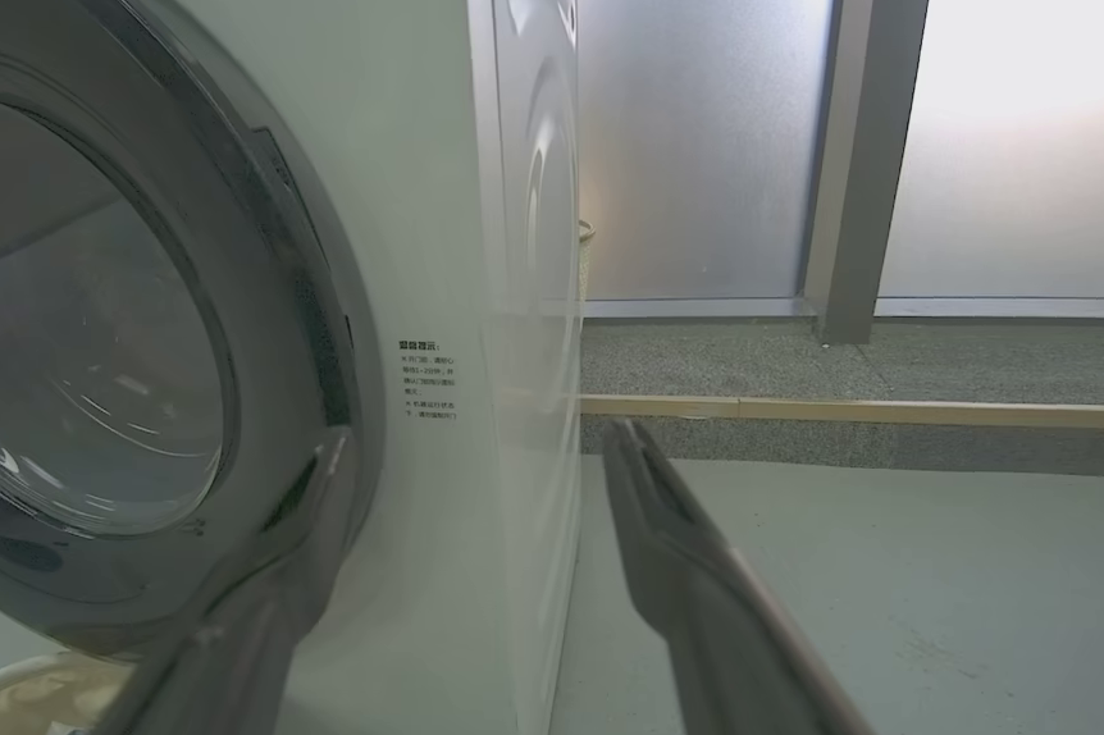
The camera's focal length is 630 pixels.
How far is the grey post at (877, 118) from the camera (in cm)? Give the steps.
Real size ≈ 13.1 cm
Edges: (825, 113), (909, 122)
Apparent size = √((909 - 825)² + (122 - 113)²) = 84 px
Depth = focal length × real size / apparent size = 630 × 13.1 / 84 = 98.2 cm
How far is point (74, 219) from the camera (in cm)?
38.3
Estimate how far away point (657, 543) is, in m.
0.081
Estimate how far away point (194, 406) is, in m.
0.424
